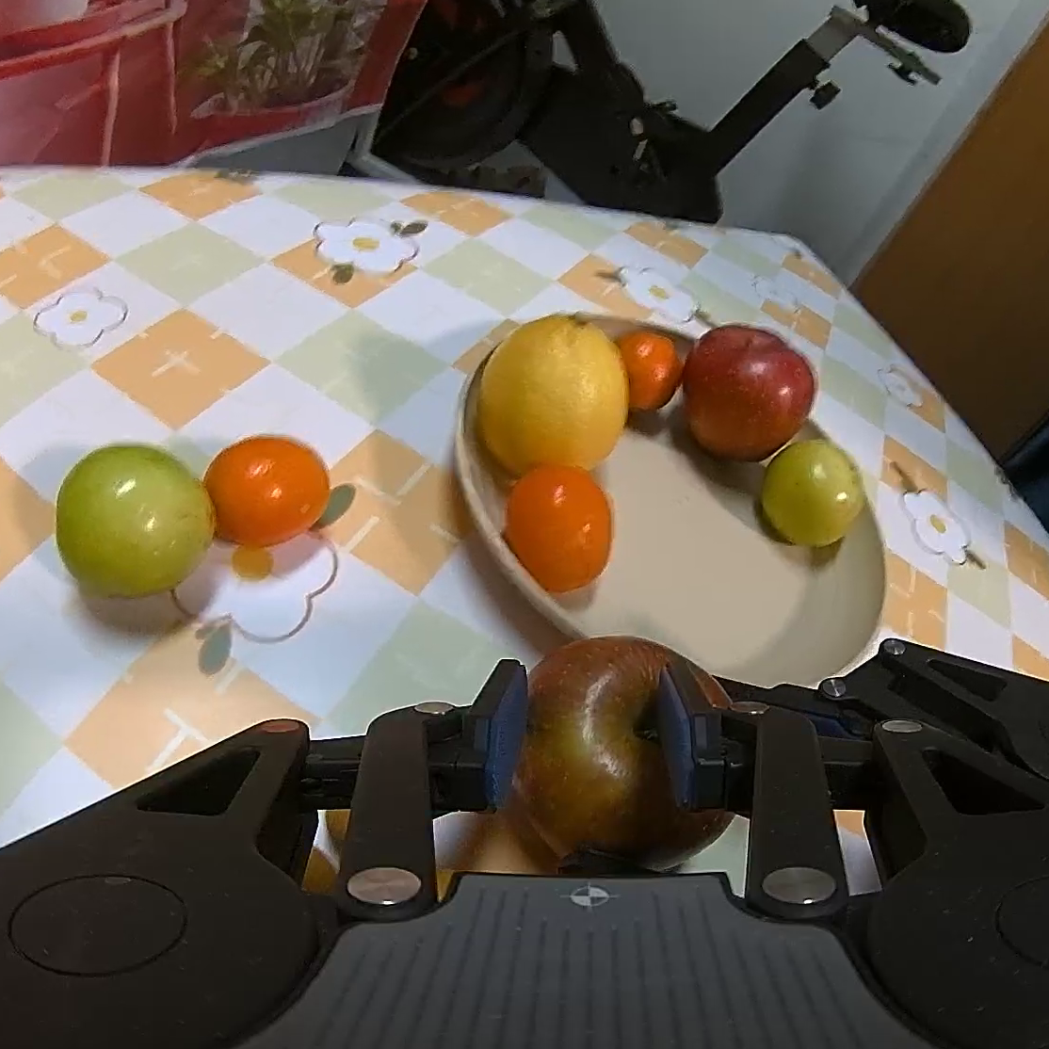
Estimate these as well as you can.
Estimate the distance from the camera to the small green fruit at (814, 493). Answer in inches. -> Approximately 11.3 inches.
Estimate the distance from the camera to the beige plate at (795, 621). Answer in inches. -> Approximately 11.1 inches.
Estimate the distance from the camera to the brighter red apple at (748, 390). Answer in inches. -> Approximately 11.1 inches.
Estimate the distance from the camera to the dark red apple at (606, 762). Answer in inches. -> Approximately 5.6 inches.
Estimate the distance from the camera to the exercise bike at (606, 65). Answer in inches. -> Approximately 39.9 inches.
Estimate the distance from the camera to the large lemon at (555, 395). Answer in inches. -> Approximately 9.3 inches.
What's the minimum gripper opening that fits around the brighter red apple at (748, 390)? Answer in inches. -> Around 2.3 inches across.
